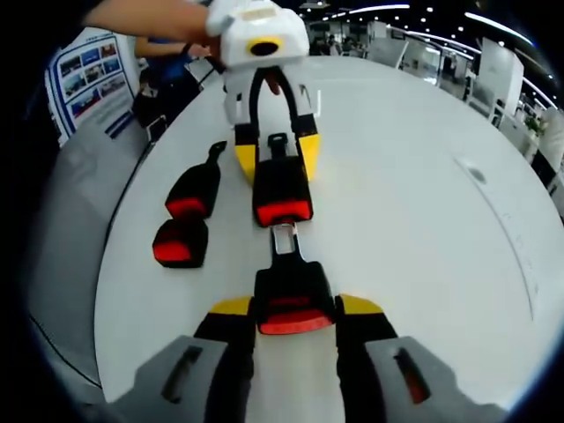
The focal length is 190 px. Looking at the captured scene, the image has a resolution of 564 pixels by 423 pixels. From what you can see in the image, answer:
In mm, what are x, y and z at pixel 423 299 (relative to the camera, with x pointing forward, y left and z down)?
(111, -109, 67)

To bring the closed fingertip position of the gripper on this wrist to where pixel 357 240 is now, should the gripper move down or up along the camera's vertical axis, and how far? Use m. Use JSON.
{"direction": "up", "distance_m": 0.041}

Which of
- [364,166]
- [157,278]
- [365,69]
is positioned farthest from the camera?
[365,69]

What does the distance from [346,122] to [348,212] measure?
0.19 m

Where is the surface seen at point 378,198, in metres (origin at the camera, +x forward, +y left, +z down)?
(0.175, -0.091, -0.018)

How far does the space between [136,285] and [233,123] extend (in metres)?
0.20

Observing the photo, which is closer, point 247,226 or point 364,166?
point 247,226

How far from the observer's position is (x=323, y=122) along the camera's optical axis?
11.13 inches

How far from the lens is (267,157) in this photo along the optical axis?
9.27 inches

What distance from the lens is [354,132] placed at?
25.5cm

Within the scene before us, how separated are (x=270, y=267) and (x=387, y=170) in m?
0.17

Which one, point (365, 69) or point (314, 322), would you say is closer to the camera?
point (314, 322)

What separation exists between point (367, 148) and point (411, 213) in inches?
4.49

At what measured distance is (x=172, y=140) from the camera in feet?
1.12

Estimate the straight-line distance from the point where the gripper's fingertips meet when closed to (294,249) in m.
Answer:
0.04

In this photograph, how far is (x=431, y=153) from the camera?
8.47 inches

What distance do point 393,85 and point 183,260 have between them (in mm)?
762

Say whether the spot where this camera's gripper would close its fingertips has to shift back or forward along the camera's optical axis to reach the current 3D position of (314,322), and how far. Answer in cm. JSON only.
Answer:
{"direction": "back", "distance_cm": 2.8}

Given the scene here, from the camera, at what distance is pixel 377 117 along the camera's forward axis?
0.29 meters

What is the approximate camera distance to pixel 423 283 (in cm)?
11.9

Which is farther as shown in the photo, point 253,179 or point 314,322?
point 253,179

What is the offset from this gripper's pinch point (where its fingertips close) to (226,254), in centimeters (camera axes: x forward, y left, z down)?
(3.3, 6.0, -2.8)

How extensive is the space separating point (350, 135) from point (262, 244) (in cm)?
20.8

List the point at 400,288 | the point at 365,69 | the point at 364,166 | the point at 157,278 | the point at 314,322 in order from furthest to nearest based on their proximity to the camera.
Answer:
1. the point at 365,69
2. the point at 364,166
3. the point at 157,278
4. the point at 400,288
5. the point at 314,322

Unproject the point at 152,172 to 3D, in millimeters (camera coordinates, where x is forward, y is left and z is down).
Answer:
(273, 255, -82)

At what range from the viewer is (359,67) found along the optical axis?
68.4 cm

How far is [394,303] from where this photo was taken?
0.378ft
